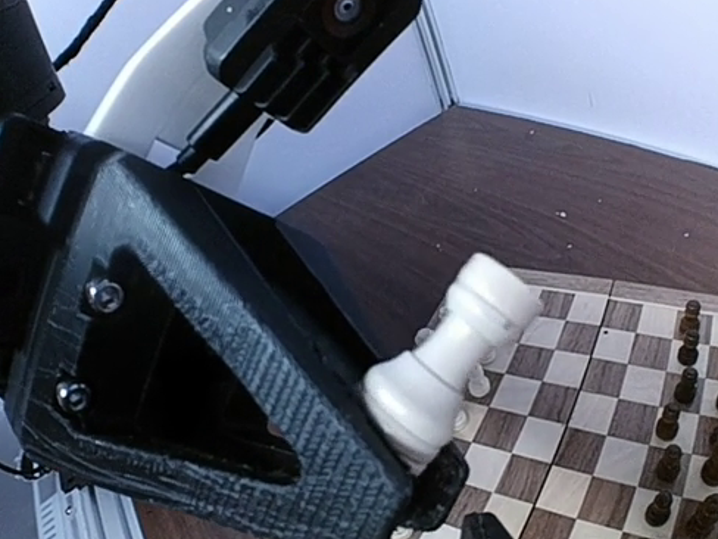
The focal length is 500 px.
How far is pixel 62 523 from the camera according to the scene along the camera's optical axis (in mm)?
401

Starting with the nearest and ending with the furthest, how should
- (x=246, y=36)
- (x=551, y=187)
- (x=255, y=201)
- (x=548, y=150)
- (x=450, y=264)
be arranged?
(x=246, y=36) < (x=450, y=264) < (x=551, y=187) < (x=548, y=150) < (x=255, y=201)

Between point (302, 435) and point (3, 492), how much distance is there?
630 mm

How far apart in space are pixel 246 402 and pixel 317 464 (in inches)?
2.13

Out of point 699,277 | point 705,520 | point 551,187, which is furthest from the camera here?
point 551,187

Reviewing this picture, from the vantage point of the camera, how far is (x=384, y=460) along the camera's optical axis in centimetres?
6.4

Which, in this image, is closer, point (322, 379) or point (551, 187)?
point (322, 379)

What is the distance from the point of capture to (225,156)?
0.132 meters

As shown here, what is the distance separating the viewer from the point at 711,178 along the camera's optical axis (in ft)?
1.533

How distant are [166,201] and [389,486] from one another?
0.059m

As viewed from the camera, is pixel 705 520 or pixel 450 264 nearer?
pixel 705 520

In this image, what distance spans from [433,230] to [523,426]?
0.298 meters

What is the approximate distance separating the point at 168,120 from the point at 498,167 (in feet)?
1.873

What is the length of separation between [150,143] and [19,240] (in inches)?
1.74

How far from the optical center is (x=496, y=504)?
280 millimetres

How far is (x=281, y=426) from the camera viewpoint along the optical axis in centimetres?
6.8

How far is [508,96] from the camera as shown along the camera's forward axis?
2.493 ft

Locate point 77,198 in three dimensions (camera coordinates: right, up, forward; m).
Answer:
(-0.055, 0.014, 0.086)

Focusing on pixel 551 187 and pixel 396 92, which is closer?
pixel 551 187

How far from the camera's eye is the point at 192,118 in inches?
4.72

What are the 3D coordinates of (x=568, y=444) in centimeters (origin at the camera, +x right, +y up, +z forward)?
(13.6, -11.4, 29.3)

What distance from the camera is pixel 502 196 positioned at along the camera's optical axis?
57.7 cm

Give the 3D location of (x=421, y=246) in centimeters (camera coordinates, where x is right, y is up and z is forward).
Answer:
(7.0, 2.5, 55.4)
